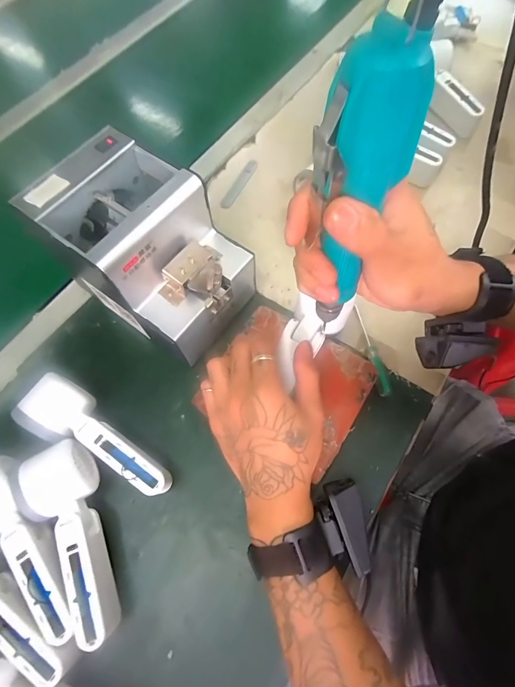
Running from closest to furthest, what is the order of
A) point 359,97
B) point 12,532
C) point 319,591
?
point 359,97 < point 319,591 < point 12,532

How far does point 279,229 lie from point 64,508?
403 millimetres

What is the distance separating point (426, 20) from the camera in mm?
130

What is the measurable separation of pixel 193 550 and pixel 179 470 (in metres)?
0.074

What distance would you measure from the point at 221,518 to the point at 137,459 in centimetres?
9.9

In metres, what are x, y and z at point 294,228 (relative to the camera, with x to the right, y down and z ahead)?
(0.023, -0.071, 0.211)

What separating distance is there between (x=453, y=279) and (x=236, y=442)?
20.5 cm

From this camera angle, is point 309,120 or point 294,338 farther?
point 309,120

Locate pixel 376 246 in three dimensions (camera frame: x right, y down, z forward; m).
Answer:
(0.066, -0.054, 0.190)

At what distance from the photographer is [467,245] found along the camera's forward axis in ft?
1.440

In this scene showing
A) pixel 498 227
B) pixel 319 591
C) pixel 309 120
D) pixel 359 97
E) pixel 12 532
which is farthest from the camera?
pixel 309 120

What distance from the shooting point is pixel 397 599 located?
416mm

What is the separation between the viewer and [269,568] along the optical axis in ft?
0.842

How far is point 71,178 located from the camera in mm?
312

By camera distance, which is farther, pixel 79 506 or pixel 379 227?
pixel 79 506

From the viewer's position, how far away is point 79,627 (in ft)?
0.871

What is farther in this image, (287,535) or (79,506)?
(79,506)

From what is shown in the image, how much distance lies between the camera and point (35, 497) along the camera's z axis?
0.299m

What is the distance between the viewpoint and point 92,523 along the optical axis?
1.027 ft

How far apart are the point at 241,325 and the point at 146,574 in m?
0.269

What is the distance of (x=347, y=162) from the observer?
165mm

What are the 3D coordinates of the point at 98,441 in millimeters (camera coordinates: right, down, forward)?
(-149, 92, 320)

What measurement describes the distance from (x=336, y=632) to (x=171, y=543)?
0.522 ft
